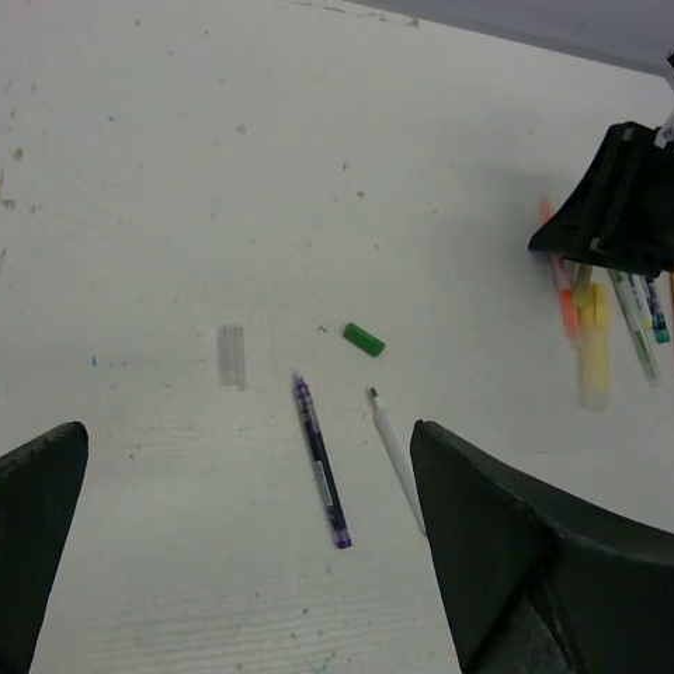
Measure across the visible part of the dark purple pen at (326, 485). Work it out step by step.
True size ≈ 12.0 cm
Edge pixels: (296, 372), (344, 548)
Apparent size = sqrt((344 - 296)^2 + (548 - 372)^2) = 182 px
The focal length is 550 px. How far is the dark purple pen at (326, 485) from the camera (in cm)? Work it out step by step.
Depth = focal length * true size / apparent size = 550 * 12.0 / 182 = 36.3 cm
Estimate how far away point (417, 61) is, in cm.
51.8
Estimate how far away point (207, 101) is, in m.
0.426
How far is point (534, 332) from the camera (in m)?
0.468
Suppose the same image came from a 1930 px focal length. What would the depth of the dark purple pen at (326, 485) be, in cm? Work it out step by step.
Depth = focal length * true size / apparent size = 1930 * 12.0 / 182 = 127.3 cm
